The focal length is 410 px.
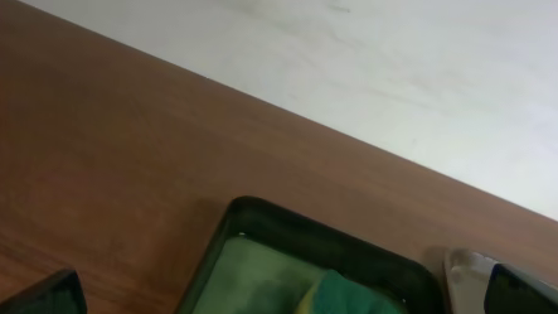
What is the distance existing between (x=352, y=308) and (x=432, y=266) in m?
0.167

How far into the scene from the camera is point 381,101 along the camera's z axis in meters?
0.602

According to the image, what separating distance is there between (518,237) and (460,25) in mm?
297

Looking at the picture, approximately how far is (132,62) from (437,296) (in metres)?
0.495

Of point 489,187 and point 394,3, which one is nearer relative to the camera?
point 394,3

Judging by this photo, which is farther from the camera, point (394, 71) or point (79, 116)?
point (394, 71)

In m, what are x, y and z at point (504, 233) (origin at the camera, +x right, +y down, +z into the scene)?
(0.302, 0.102, 0.539)

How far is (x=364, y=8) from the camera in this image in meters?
0.550

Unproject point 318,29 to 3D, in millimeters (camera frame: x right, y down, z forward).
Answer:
(56, -181, 574)

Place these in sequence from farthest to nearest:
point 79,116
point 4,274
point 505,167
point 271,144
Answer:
point 505,167 > point 271,144 > point 79,116 > point 4,274

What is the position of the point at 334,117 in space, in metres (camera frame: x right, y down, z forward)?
(0.086, -0.061, 0.629)

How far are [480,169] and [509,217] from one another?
8.0cm

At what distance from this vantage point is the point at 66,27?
0.616 m

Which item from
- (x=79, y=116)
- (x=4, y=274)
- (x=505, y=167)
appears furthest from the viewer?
(x=505, y=167)

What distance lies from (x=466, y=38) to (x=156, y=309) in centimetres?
49.9

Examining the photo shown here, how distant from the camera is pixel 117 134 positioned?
0.433 metres

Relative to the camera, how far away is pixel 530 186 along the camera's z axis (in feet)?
2.009

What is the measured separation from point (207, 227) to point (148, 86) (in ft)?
0.871

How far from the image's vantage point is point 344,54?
0.583 m

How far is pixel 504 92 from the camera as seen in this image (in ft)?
1.838

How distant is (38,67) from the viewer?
49.1cm

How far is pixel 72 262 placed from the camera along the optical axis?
0.288 meters
